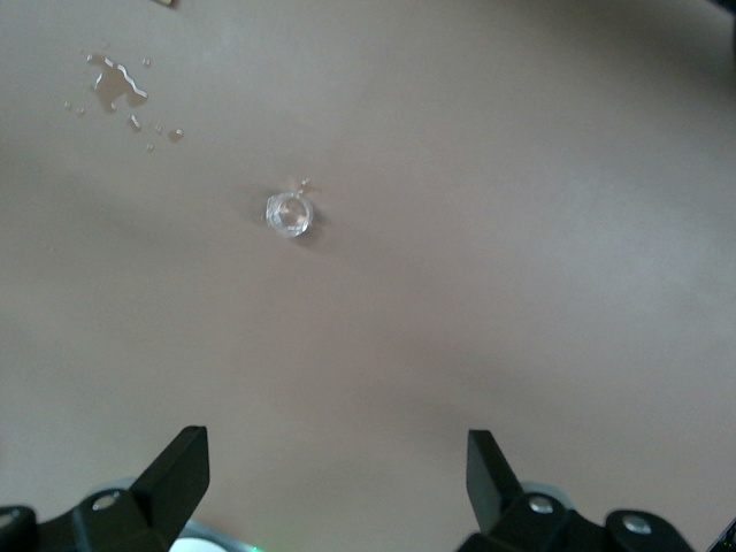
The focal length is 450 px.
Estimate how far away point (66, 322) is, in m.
0.588
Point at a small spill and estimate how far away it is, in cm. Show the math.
Location: (113, 83)
Opposite edges: (95, 90), (126, 73)
Size in the image = √((126 - 95)² + (90 - 73)²) = 35 px
Real size ≈ 4.4 cm
Distance = focal length × real size / size in the image = 450 × 4.4 / 35 = 56.6 cm
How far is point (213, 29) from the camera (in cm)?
51.2
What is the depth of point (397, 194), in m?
0.552
